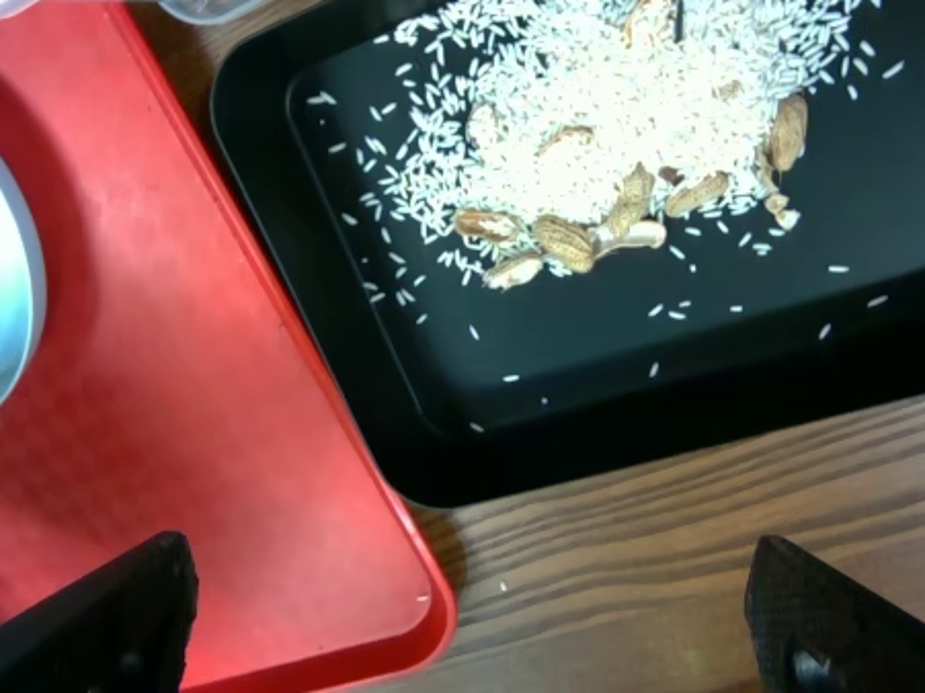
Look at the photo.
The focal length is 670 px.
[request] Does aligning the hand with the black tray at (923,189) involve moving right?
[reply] Yes.
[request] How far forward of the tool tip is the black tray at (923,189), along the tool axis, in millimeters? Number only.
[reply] 163
